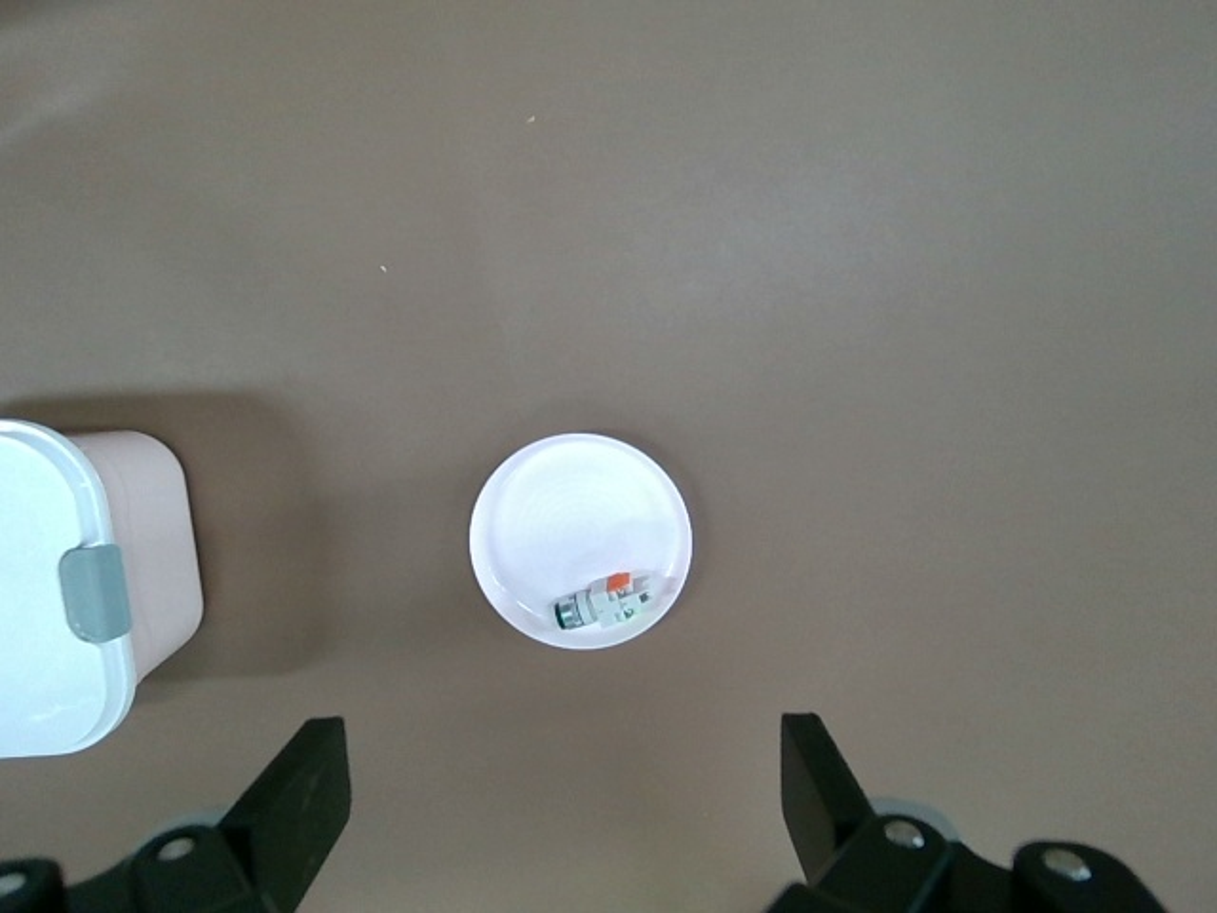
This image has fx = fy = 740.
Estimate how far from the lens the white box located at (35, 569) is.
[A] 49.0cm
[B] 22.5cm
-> [A]
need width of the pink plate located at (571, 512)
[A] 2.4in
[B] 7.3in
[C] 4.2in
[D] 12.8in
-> [B]
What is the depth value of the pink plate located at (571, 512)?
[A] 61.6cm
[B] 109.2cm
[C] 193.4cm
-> [A]
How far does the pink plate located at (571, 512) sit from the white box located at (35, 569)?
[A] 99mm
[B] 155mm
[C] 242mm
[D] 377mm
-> [D]
